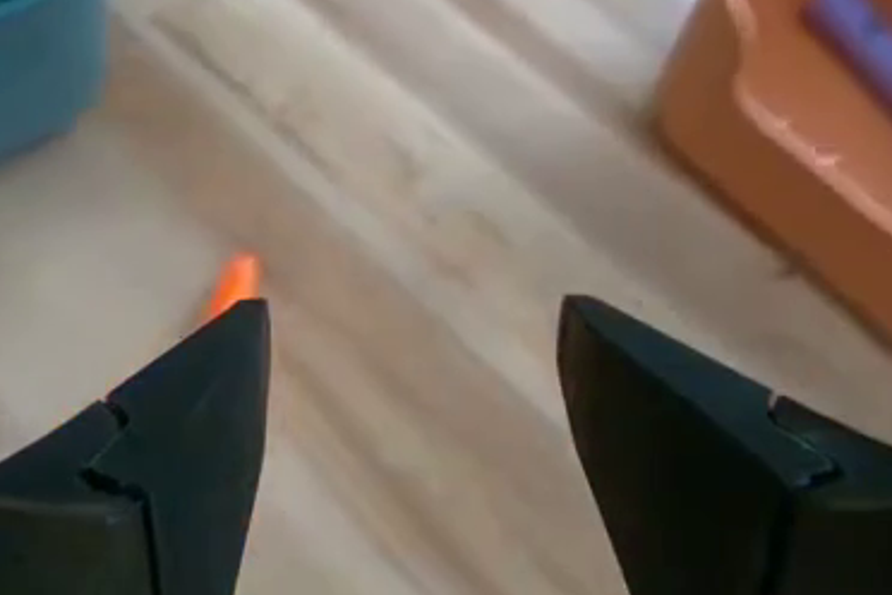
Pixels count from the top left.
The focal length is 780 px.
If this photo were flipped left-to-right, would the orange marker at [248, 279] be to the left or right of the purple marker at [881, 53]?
Right
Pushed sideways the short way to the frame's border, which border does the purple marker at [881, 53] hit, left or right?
Right
